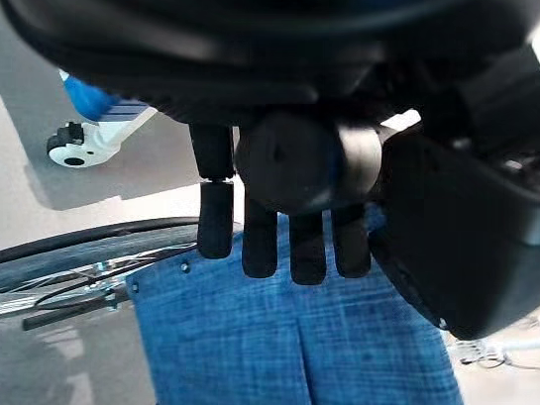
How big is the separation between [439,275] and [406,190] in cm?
2.2

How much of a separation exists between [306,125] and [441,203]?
3.4cm

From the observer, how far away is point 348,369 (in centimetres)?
14.5

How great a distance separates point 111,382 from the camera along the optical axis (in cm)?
65.8

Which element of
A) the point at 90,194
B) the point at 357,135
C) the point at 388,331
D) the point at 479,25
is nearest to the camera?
the point at 479,25

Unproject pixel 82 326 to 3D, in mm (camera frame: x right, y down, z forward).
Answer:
(-414, 275, 656)

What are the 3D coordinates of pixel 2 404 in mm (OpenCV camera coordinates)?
(-478, 361, 513)

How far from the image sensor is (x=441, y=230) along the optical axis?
65 mm

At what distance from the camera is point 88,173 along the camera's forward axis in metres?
0.79

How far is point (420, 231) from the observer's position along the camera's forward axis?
0.07 meters

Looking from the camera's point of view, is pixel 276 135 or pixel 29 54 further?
pixel 29 54

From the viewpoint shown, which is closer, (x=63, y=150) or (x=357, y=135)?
(x=357, y=135)

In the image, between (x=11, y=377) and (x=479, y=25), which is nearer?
(x=479, y=25)

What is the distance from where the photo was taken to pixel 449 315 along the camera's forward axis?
2.82 inches

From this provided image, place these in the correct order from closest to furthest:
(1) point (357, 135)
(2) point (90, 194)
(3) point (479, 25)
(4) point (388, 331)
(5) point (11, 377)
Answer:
(3) point (479, 25) → (1) point (357, 135) → (4) point (388, 331) → (5) point (11, 377) → (2) point (90, 194)

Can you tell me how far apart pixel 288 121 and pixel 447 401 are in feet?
0.51

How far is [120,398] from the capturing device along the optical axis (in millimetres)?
659

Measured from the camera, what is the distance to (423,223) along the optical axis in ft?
0.23

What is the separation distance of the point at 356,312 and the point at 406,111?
10.7 centimetres

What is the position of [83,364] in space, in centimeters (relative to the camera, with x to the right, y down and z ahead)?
(-40.2, 35.1, 63.3)

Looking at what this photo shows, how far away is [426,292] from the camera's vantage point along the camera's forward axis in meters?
0.08

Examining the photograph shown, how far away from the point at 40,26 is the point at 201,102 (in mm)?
27

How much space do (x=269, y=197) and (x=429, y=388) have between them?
13.5cm
